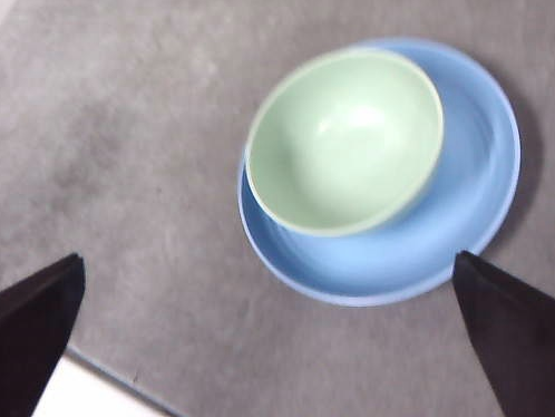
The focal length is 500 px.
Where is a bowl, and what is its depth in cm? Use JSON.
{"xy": [344, 141], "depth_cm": 39.1}
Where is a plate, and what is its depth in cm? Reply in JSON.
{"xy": [397, 261], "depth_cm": 32.8}
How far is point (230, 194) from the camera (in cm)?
42.5
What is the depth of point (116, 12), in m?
0.637
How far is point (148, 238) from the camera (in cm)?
44.5
